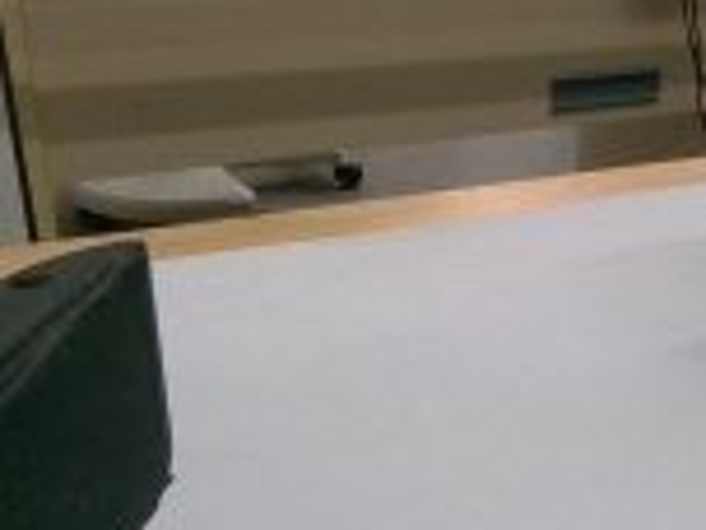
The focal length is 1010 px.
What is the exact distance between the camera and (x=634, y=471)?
0.997 feet

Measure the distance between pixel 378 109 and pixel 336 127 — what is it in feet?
0.235

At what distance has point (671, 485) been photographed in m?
0.296

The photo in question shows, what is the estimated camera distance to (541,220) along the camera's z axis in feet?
1.634

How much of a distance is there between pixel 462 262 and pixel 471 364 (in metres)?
0.093

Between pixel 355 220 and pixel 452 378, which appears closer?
pixel 452 378

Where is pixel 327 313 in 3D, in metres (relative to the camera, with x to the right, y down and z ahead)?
(-0.008, 0.019, 0.415)

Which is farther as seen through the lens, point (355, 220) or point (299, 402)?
point (355, 220)

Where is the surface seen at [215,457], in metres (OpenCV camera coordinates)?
(-0.040, 0.059, 0.328)

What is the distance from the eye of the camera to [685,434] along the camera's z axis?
12.54 inches

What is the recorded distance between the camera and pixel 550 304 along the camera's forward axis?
1.350 feet

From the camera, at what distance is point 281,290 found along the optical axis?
439 millimetres

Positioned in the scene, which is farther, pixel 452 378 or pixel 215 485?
pixel 452 378

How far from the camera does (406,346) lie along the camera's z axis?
0.386 m

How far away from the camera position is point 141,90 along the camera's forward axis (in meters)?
1.490

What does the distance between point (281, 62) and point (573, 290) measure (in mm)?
1160

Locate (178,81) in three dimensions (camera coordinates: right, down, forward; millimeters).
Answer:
(-241, -264, 1499)

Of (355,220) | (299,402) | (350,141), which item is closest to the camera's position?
(299,402)

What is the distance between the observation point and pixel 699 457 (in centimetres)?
30.7

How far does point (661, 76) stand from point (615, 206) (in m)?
1.273

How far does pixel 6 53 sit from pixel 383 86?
0.522m

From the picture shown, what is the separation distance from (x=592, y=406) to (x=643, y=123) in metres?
1.497

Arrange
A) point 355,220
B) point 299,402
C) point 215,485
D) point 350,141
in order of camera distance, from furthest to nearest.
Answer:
1. point 350,141
2. point 355,220
3. point 299,402
4. point 215,485
